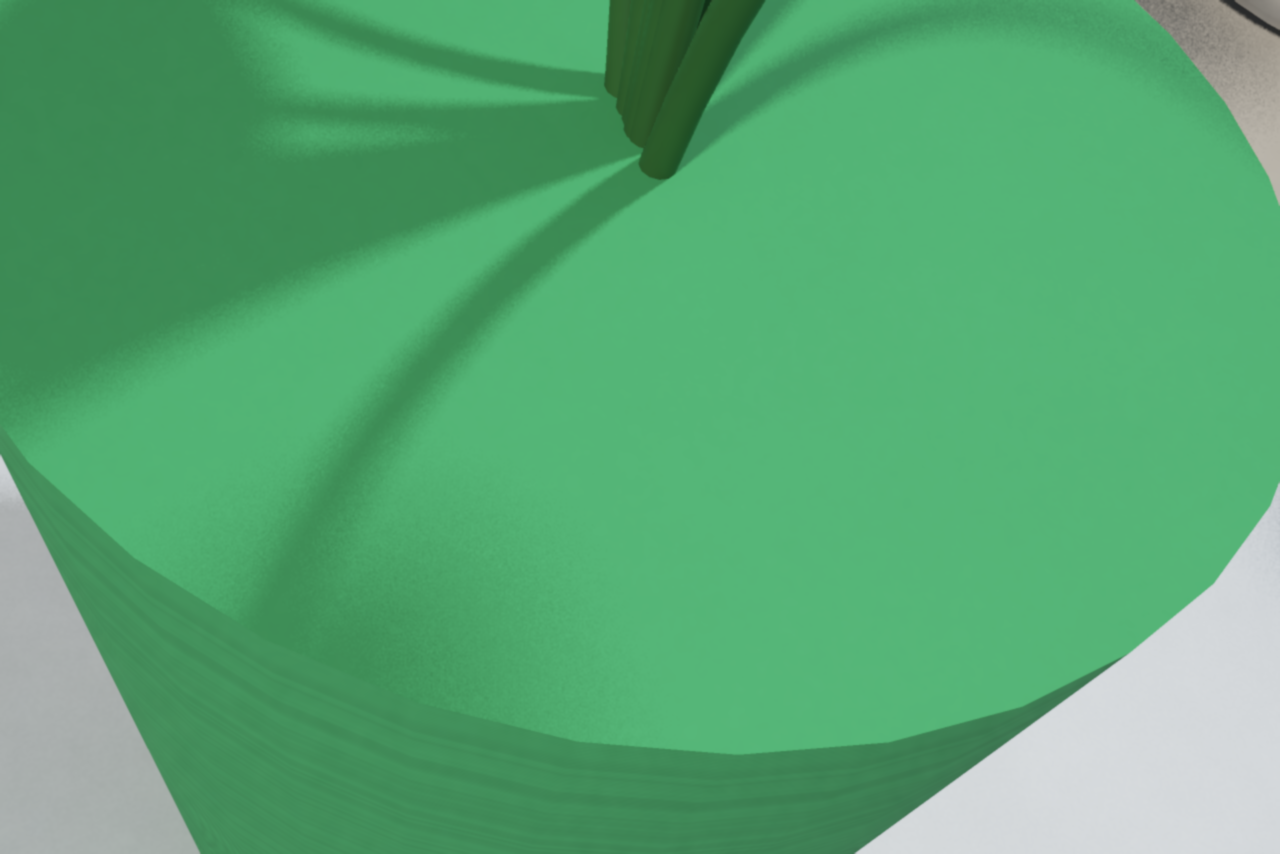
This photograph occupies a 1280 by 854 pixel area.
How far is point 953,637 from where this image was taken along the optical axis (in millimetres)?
137

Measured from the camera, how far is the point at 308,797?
15.7 centimetres

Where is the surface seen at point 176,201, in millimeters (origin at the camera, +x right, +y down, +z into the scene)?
(-43, -21, 151)

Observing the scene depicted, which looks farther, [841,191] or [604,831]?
[841,191]

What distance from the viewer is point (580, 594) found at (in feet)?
0.436

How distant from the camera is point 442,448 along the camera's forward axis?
0.139 metres

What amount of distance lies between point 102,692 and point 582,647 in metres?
0.154

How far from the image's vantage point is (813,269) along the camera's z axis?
0.162 meters

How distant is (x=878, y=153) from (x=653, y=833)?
75 mm

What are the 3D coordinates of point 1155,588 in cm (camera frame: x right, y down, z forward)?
(4.5, 1.4, 14.5)

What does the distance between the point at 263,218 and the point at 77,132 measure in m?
0.020

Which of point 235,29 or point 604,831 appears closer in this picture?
point 604,831

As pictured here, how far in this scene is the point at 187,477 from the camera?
13.3 centimetres

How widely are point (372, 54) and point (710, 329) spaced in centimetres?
4.7

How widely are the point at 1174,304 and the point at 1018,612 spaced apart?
4.6cm

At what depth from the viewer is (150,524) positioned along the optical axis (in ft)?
0.424

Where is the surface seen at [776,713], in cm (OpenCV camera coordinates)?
(1.1, 2.3, 12.9)

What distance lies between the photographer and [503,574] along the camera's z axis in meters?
0.133

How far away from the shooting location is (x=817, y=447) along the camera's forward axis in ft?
0.484
